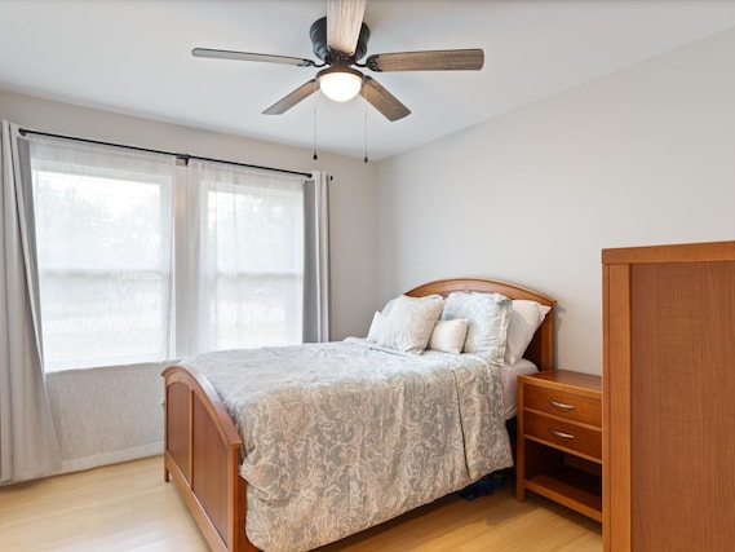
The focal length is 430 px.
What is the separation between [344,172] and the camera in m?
4.34

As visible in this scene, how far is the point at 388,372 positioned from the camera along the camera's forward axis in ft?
7.55

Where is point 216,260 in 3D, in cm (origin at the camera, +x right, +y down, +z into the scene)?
(-125, -13, 351)

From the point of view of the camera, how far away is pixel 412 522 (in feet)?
7.68

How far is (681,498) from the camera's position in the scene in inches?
32.8

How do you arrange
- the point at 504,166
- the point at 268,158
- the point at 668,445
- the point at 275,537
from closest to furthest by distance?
the point at 668,445, the point at 275,537, the point at 504,166, the point at 268,158

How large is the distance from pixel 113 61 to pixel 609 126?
2.97 m

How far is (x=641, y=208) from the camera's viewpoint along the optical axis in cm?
250

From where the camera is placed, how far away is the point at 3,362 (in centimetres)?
264

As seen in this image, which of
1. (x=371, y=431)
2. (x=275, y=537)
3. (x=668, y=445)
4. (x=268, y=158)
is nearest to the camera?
(x=668, y=445)

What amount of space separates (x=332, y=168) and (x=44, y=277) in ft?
8.35

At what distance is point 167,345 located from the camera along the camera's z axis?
3303 mm

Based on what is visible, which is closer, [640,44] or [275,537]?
[275,537]

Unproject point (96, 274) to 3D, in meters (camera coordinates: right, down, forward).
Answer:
(-1.94, -0.01, 3.02)

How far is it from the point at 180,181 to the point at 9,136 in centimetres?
106

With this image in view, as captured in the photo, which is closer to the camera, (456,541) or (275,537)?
(275,537)

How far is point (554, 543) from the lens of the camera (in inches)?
85.2

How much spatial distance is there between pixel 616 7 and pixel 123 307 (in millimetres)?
3484

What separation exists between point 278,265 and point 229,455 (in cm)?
231

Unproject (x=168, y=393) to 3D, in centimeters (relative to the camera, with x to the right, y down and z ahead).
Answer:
(-129, 76, 274)

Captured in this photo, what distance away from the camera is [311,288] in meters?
4.00

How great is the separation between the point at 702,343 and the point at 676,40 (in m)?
2.25

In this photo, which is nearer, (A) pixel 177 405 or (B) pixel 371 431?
(B) pixel 371 431
